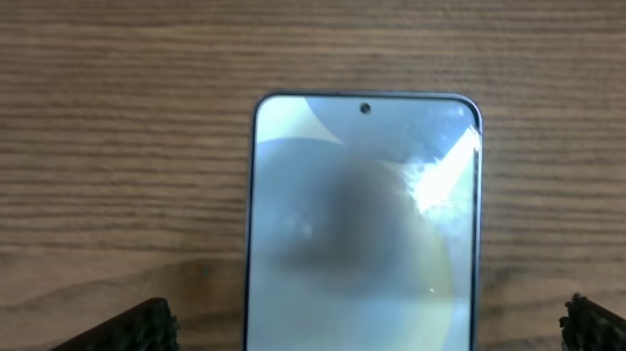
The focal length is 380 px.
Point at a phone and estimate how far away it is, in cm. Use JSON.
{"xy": [362, 229], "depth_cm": 12.2}
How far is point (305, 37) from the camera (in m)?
0.134
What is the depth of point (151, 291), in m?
0.132
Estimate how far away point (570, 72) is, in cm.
13.2
